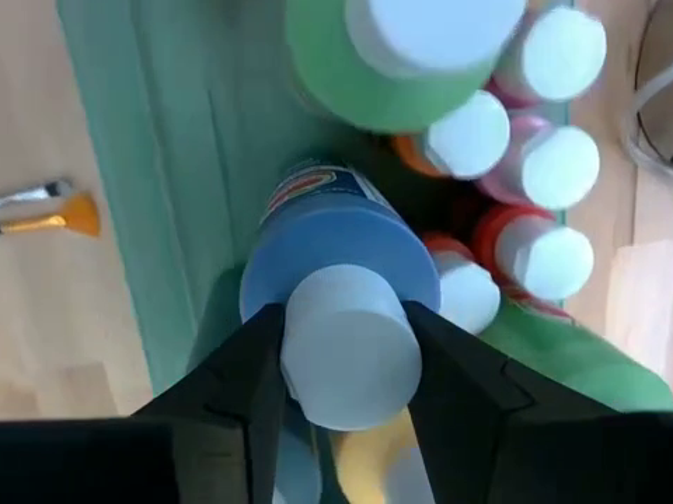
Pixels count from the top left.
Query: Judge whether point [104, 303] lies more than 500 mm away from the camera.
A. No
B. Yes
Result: A. No
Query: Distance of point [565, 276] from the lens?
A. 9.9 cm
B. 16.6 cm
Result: B. 16.6 cm
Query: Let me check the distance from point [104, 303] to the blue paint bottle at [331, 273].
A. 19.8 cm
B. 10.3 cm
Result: A. 19.8 cm
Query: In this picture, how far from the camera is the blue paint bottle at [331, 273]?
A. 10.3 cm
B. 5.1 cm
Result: A. 10.3 cm
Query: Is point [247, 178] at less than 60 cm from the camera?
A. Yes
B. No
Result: A. Yes
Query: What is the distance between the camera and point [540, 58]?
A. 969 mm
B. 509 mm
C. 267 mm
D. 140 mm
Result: D. 140 mm
